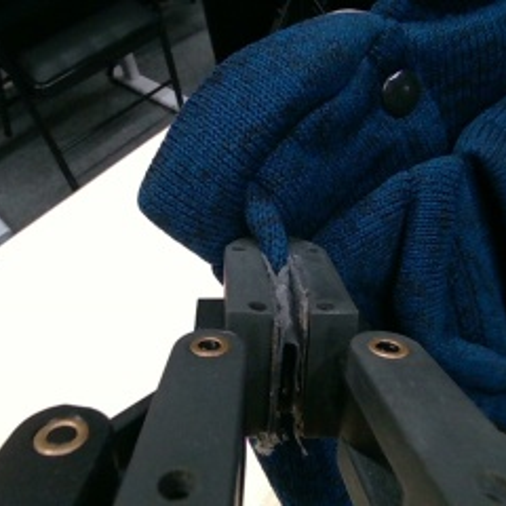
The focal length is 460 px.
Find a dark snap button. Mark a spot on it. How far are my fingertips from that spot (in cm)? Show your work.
Where the fingertips would meet: pixel (271, 283), depth ~ 11.4 cm
Dark snap button: pixel (401, 91), depth ~ 12.6 cm
Ahead = object depth - fingertip depth = 12.6 - 11.4 = 1.2 cm
Right of the fingertips ~ 3.7 cm
Down from the fingertips ~ -5.2 cm
Total distance = sqrt(ahead**2 + right**2 + down**2) = sqrt(1.2**2 + 3.7**2 + (-5.2)**2) = 6.5 cm
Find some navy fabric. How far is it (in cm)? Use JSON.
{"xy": [488, 205], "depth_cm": 12.9}
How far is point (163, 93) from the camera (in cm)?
173.9
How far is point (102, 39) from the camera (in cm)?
117.3
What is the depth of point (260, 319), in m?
0.07
